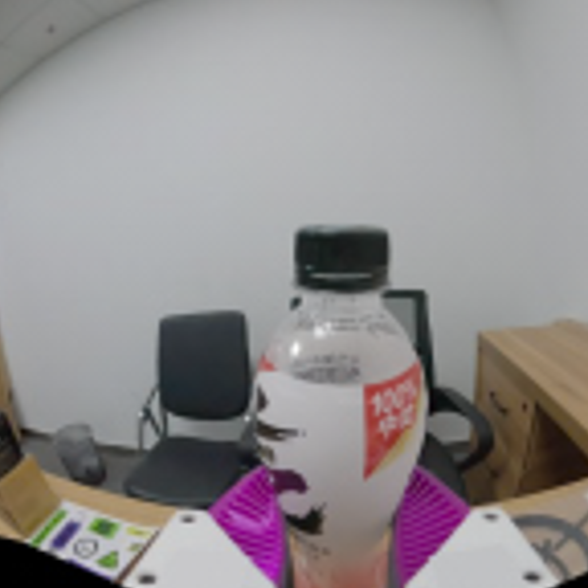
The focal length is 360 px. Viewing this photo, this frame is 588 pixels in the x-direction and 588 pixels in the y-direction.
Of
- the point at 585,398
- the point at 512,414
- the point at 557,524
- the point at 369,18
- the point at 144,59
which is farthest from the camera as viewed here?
the point at 144,59

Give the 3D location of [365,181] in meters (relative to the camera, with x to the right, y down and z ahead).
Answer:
(0.272, -0.449, 1.349)

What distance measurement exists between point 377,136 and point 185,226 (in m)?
0.877

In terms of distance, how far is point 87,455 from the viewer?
1.531m

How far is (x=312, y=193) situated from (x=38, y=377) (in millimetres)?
1944

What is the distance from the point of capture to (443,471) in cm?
78.4

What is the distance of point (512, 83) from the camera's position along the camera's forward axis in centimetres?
117.4

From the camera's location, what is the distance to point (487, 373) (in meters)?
0.922

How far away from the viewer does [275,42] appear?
130.9 centimetres

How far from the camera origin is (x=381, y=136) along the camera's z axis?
1313 mm

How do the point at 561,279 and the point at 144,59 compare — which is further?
the point at 144,59

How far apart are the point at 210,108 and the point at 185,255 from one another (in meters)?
0.660

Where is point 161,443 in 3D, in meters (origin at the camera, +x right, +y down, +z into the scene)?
(-0.516, 0.543, 1.195)

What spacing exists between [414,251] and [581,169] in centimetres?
75.4

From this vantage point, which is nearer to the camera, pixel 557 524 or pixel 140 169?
pixel 557 524

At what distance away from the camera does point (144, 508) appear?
38.8cm

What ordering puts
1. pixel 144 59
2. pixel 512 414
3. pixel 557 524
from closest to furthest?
pixel 557 524 → pixel 512 414 → pixel 144 59

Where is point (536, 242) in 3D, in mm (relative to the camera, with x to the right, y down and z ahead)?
(1034, -244, 1274)

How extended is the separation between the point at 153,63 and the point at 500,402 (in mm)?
2030

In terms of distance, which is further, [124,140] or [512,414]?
[124,140]

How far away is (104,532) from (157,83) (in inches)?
69.10

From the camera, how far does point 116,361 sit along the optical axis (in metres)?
1.628

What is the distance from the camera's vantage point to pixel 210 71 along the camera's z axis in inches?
53.82
